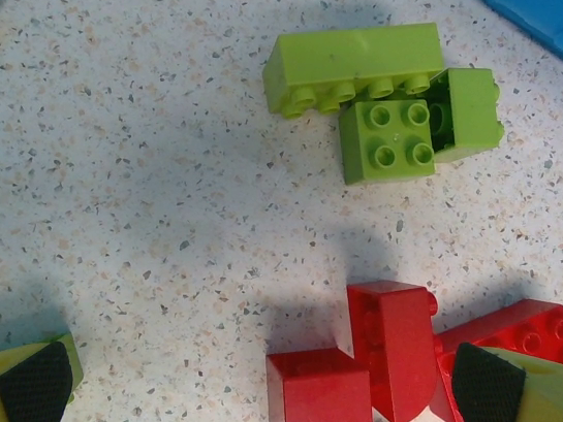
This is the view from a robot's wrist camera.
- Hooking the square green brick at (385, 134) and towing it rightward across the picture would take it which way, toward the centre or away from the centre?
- away from the centre
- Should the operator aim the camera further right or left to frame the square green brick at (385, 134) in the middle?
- right
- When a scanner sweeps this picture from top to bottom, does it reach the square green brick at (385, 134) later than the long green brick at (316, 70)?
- yes
